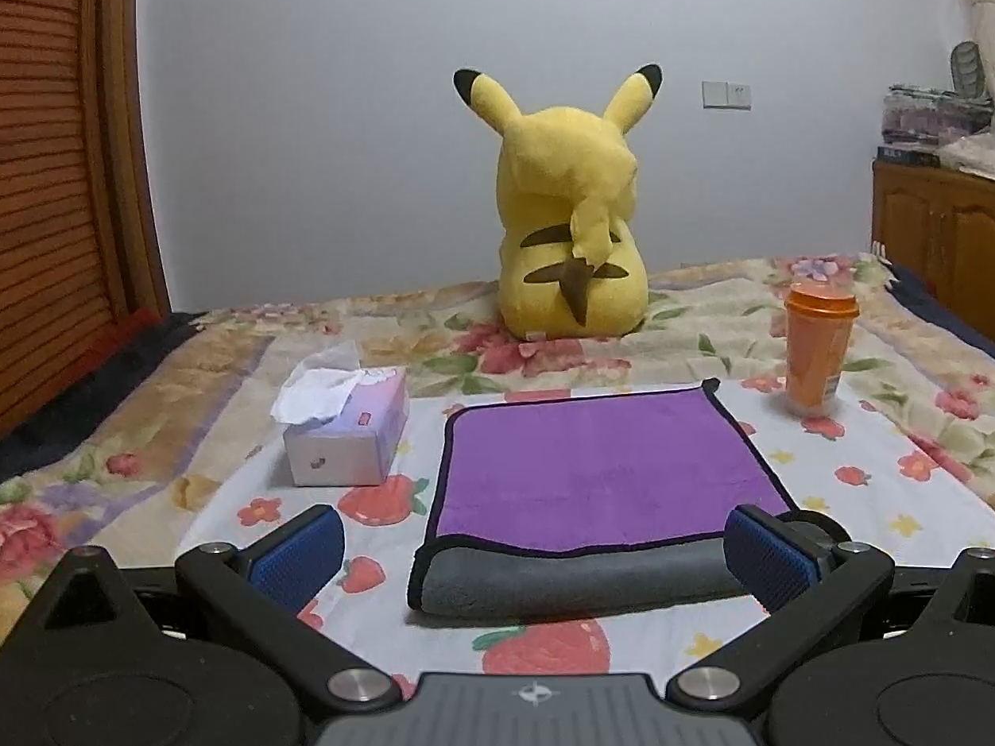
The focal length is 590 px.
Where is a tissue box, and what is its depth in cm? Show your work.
Position in the image: (349, 449)
Endpoints: (342, 410), (373, 485)
Size in pixels = sqrt((373 - 342)^2 + (485 - 410)^2) = 81 px
Physical size: about 7.3 cm
Distance from the camera = focal length * physical size / size in pixels = 590 * 7.3 / 81 = 53.2 cm
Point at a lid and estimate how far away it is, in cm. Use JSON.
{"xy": [808, 295], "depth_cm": 55.7}
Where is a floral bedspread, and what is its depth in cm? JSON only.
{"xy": [133, 488], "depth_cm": 50.3}
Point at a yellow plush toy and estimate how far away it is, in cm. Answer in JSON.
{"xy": [574, 277], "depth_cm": 83.6}
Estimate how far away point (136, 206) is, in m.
1.580
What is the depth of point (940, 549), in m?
0.372
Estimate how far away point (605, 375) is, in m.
0.765
